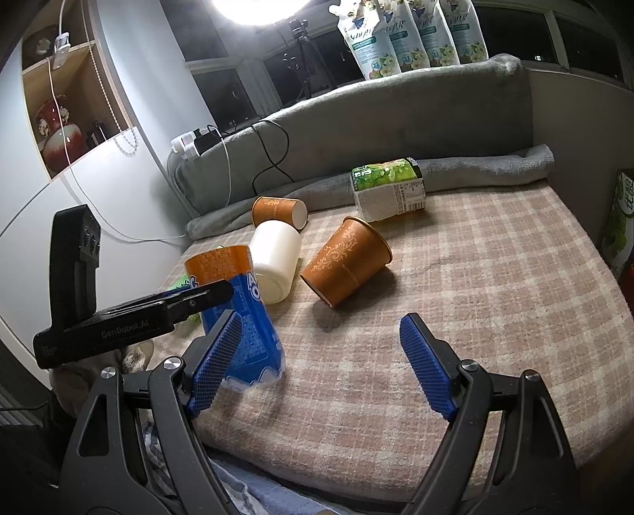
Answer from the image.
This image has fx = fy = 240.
How far away does the bed at [495, 285] sit from the point where this was shot? Answer: 19.4 centimetres.
which one closer to camera, the surface at [372, 355] or the surface at [199, 396]? Answer: The surface at [199, 396].
is the surface at [478, 188] further away than 80 centimetres from cam
True or false? Answer: False.
Find the distance between the surface at [474, 222] and the camera. Answer: 27.4 centimetres.
In the actual world, the bed at [495, 285] is how far from the surface at [372, 355]? Answer: 14.0 centimetres.
How far is the surface at [526, 240] from where the picture was taken? Answer: 21.1 centimetres.
If you stretched a string from the surface at [327, 174] straight to the surface at [478, 188], how long would it be? Answer: 27.8 centimetres.
